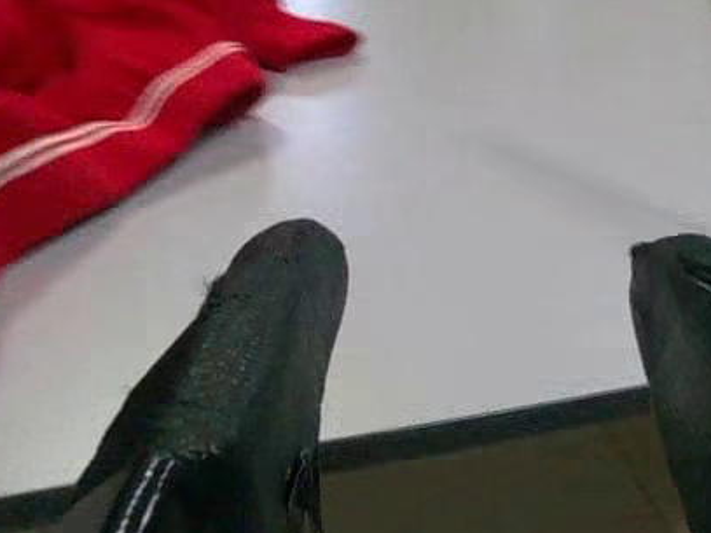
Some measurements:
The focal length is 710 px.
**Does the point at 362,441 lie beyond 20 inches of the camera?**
no

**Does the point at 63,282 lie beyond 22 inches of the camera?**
no

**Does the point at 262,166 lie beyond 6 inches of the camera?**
yes

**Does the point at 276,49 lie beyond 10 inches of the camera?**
yes

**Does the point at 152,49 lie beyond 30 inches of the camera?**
no

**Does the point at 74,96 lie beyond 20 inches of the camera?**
no

